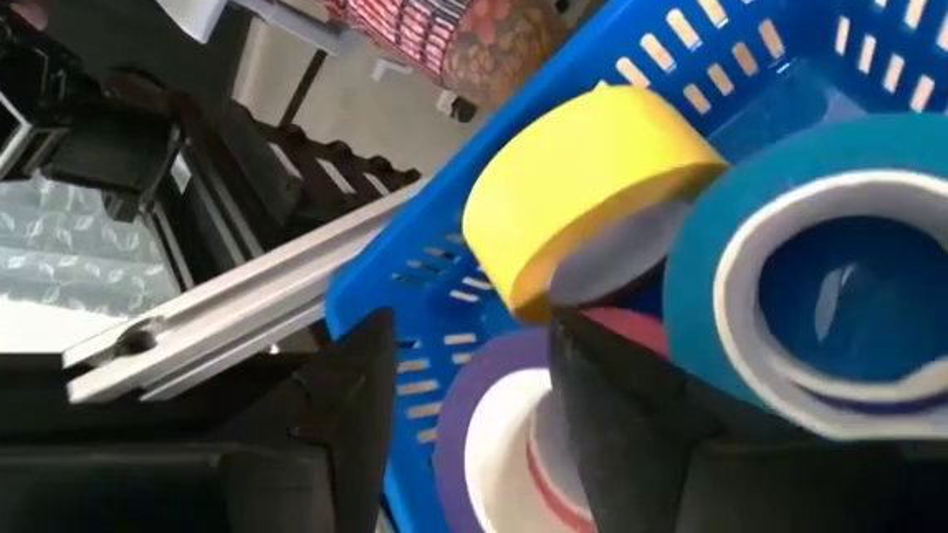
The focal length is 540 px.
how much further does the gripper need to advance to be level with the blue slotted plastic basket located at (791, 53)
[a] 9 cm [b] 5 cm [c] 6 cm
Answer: c
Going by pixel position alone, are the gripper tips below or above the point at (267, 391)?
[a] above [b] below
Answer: a
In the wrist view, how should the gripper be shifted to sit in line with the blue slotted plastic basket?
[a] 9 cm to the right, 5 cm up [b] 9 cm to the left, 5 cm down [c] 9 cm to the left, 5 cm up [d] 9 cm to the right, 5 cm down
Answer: a
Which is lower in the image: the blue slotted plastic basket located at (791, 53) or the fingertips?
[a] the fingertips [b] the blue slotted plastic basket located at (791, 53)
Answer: a
